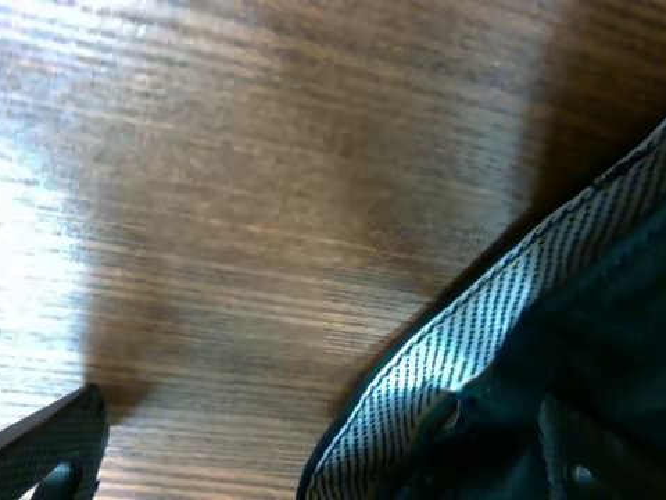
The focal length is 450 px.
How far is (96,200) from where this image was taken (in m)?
0.07

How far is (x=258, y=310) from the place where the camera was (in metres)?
0.09

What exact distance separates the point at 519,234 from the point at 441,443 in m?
0.06

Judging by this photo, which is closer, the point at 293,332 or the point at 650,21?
the point at 650,21

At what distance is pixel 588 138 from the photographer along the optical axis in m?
0.08

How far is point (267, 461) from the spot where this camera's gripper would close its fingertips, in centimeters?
2.8

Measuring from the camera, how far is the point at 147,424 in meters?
0.10

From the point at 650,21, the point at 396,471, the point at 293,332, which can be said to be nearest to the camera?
the point at 650,21

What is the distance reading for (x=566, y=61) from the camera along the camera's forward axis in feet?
0.24

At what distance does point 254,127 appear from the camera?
72 millimetres

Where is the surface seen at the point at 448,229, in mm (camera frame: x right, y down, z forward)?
(22, -4, 85)

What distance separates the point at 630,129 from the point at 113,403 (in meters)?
0.12

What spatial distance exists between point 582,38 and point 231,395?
9.4 centimetres

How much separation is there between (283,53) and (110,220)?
0.04 metres

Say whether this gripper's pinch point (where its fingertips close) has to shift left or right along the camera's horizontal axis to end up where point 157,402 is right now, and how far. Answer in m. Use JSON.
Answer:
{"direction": "left", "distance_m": 0.036}

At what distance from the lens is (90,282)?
0.270 feet

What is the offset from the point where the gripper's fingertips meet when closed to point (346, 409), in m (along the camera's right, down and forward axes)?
(0.006, 0.003, 0.009)

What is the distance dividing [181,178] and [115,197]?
0.01 metres

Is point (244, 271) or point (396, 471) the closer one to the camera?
point (244, 271)

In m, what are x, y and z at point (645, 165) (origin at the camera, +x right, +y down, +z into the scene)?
(0.056, -0.015, 0.082)

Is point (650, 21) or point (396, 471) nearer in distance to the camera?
point (650, 21)

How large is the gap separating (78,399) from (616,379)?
0.11 metres

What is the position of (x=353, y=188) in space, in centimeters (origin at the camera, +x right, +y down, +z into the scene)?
(0.3, -1.1, 7.9)

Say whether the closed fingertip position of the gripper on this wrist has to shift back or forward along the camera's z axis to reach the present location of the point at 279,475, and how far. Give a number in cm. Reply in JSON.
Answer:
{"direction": "forward", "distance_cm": 1.9}

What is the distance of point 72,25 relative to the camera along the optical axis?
63 mm

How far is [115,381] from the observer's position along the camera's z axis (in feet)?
0.31

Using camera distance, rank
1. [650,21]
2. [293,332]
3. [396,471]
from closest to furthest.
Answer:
[650,21], [293,332], [396,471]
